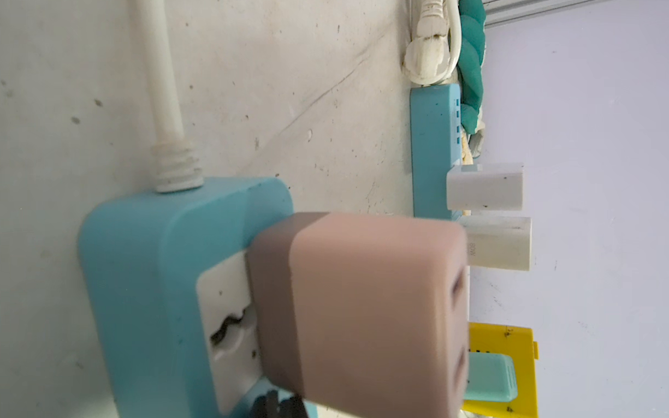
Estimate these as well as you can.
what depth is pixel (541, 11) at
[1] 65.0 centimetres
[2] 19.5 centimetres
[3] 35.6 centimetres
1
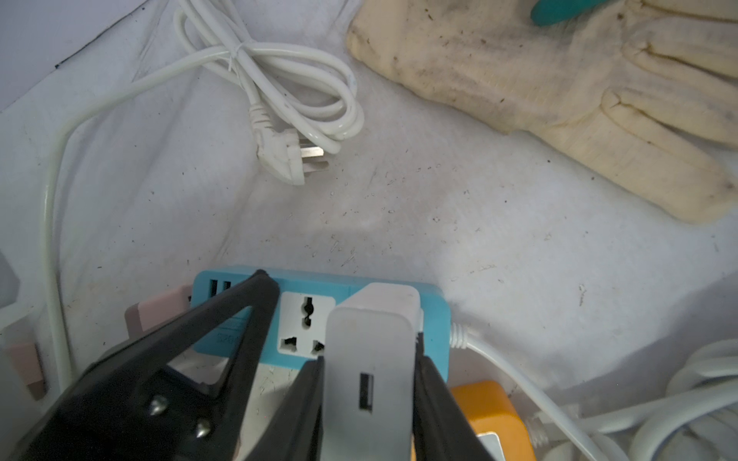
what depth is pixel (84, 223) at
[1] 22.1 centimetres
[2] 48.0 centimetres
1
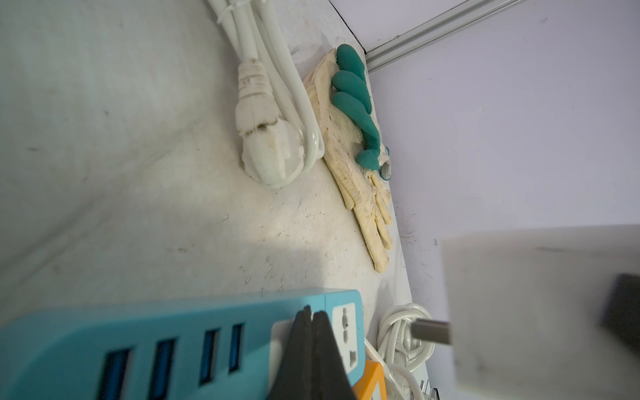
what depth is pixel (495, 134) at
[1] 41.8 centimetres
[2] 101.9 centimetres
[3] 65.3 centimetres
1
